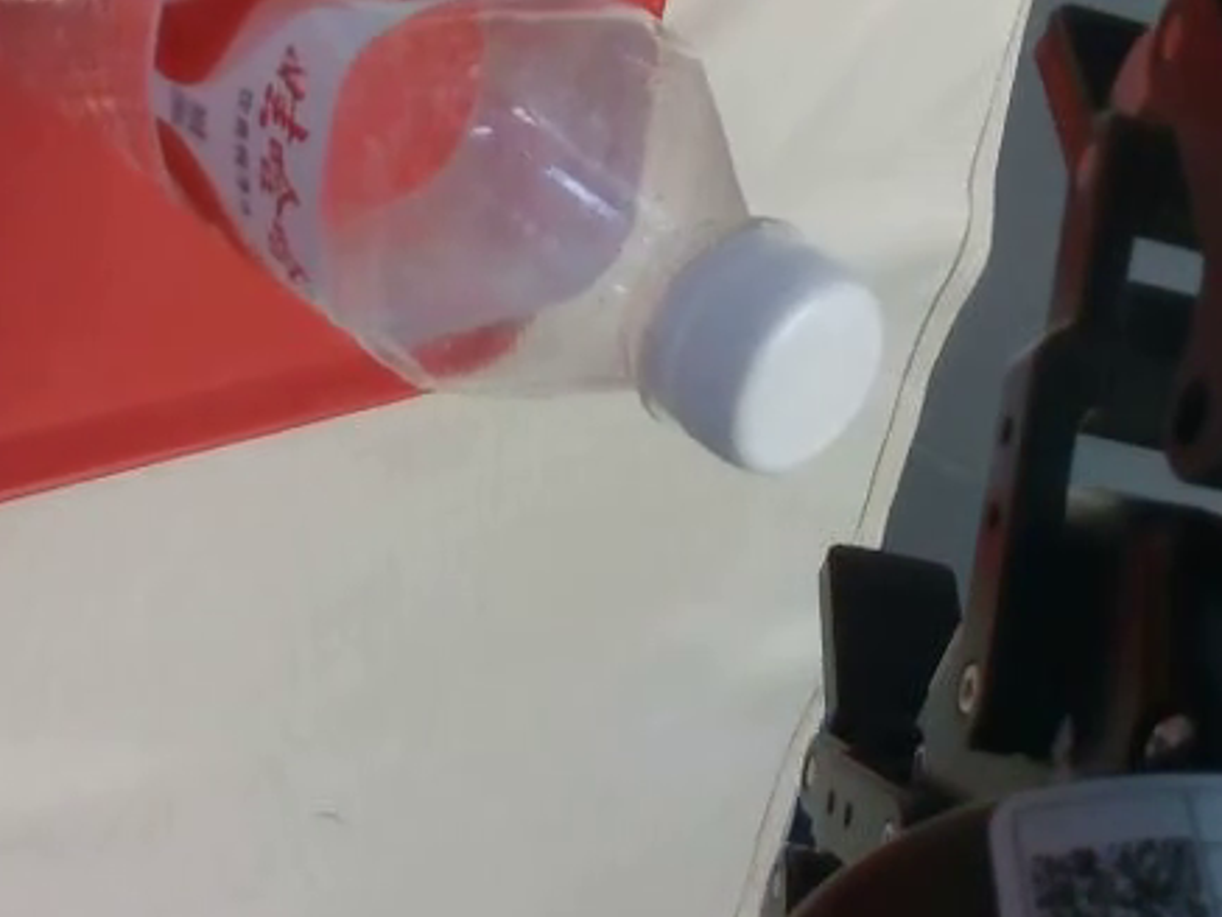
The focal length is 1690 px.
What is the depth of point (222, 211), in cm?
27.8
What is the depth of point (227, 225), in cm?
28.1
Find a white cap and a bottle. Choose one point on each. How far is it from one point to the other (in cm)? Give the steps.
White cap: at (764, 331), depth ≈ 23.2 cm
Bottle: at (468, 149), depth ≈ 24.7 cm
Gap in the image plane ≈ 5.1 cm
Depth gap = 24.7 - 23.2 = 1.5 cm
Distance = √(gap in the image plane² + depth gap²) = √(5.1² + 1.5²) = 5.3 cm
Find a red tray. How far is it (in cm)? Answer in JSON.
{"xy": [76, 334], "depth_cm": 42.0}
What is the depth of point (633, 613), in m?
0.660
